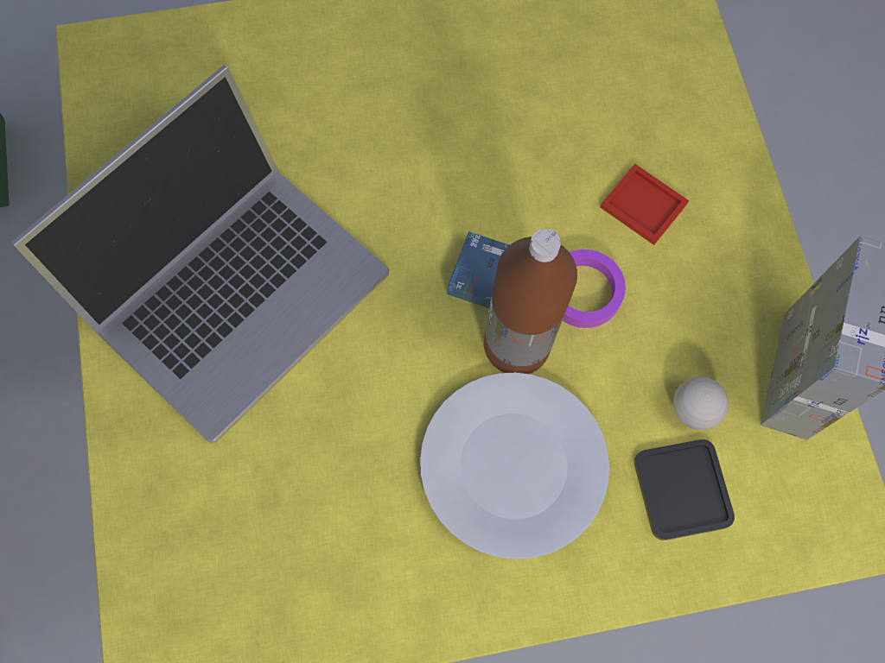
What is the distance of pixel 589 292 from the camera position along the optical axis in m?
1.318

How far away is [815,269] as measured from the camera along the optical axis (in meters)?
2.343

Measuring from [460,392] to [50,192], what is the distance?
5.035ft

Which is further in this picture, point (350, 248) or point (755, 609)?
point (755, 609)

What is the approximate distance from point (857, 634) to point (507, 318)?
4.577 ft

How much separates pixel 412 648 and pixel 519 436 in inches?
11.31

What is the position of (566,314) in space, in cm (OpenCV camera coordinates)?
(16.1, -2.2, 128.0)

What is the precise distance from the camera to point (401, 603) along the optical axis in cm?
117.5

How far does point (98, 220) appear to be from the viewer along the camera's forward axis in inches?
46.08

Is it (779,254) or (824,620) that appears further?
(824,620)

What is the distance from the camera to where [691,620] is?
6.764ft

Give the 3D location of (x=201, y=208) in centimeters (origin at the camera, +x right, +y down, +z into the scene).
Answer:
(-31.3, -16.0, 128.6)

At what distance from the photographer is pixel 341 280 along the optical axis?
4.275 ft

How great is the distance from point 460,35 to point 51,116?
55.19 inches

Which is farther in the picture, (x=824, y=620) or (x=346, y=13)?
(x=824, y=620)

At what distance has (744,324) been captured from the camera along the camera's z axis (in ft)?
4.288

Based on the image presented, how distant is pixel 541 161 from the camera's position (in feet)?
4.542
